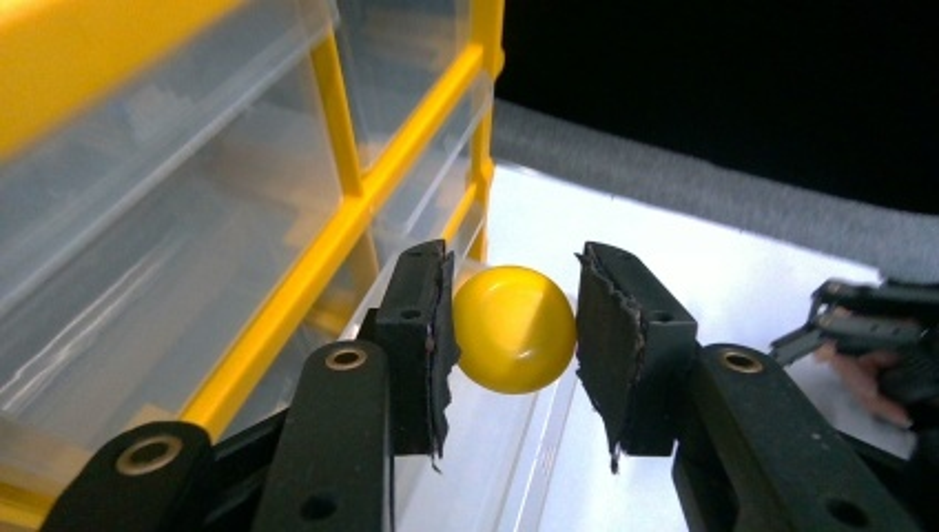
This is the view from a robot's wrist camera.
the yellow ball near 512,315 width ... 2.3 cm.
